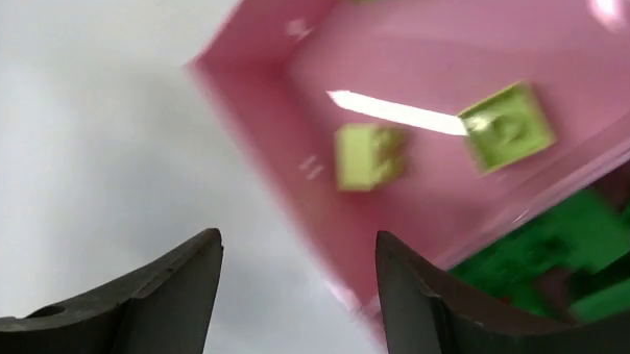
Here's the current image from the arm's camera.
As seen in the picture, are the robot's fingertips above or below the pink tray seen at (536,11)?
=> below
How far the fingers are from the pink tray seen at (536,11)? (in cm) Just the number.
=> 15.4
